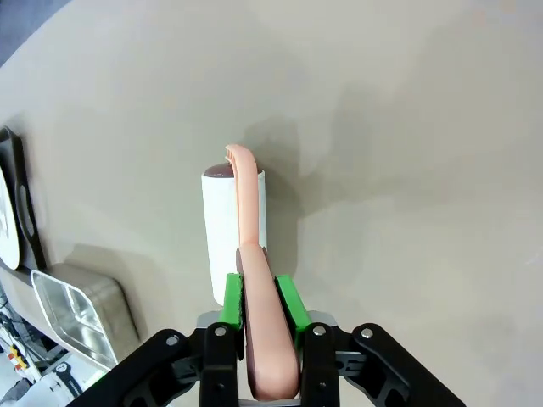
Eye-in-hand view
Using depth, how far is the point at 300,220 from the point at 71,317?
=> 43.0 cm
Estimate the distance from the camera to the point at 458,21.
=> 14.7 cm
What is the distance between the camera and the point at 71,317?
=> 40.7 cm
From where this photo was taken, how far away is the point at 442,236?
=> 19.2 cm
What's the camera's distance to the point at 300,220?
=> 22.8 cm
